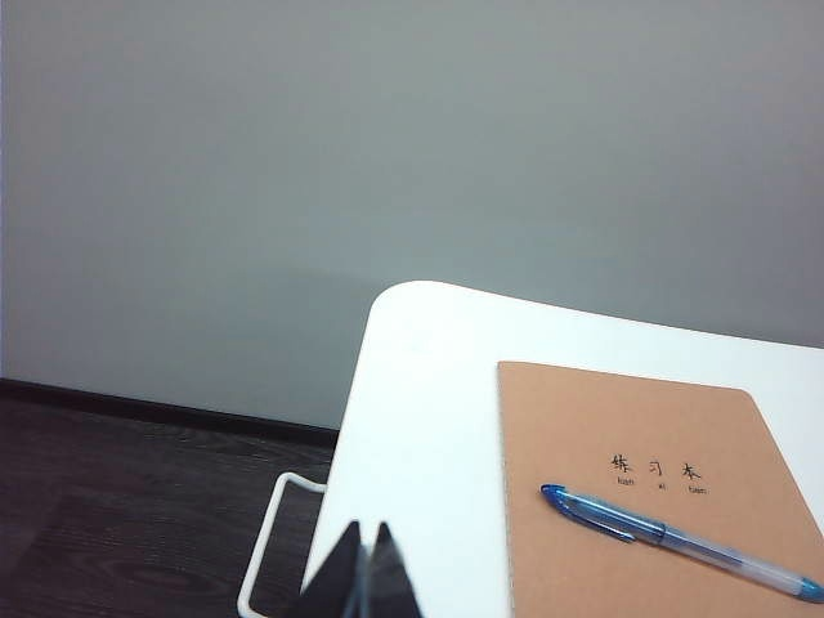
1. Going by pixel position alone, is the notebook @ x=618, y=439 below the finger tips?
no
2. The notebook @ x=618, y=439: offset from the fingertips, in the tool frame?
right 13.1 centimeters, then down 17.3 centimeters, then forward 22.2 centimeters
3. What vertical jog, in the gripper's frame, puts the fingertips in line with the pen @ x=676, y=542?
down 17.9 centimeters
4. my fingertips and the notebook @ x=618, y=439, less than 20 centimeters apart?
no
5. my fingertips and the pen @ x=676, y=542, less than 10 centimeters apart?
no
